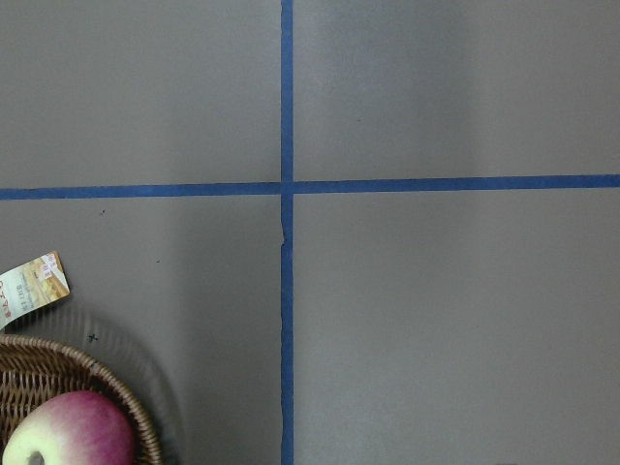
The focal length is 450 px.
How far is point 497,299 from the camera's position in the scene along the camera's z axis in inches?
13.80

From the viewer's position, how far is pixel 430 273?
14.02 inches

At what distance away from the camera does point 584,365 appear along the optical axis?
13.48 inches

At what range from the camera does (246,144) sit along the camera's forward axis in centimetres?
37.5

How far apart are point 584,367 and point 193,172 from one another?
34.7cm

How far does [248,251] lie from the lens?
0.37 metres

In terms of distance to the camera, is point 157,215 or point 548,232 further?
point 157,215

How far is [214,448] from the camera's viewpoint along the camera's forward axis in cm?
36.5

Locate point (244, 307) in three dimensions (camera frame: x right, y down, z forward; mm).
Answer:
(-55, 63, 369)

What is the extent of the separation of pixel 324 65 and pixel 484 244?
19.6 centimetres

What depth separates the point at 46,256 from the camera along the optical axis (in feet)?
1.26

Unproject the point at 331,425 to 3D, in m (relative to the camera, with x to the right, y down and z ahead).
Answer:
(0.016, 0.156, 0.358)

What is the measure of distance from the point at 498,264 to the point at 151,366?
293 mm

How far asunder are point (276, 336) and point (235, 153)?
0.510 feet

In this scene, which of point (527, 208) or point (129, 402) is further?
point (527, 208)

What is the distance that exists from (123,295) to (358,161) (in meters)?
0.23

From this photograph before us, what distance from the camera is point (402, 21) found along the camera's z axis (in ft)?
1.21

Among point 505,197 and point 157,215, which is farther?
point 157,215

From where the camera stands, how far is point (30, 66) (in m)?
0.40

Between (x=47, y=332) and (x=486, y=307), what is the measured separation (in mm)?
365

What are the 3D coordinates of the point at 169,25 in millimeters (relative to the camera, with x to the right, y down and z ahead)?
(-123, -178, 387)
